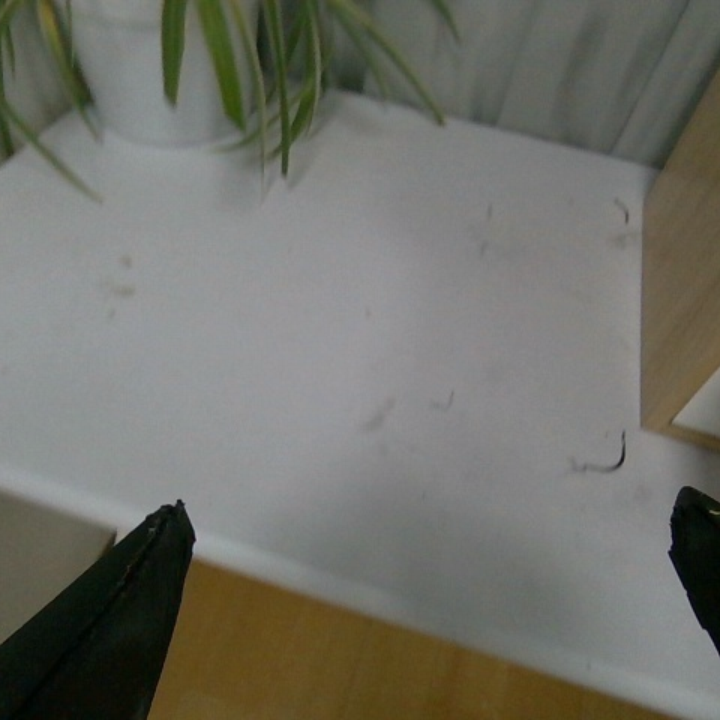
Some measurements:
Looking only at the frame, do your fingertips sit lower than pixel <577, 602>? no
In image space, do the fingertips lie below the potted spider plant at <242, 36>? yes
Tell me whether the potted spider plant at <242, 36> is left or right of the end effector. left
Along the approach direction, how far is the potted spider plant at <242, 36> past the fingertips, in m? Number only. 0.423
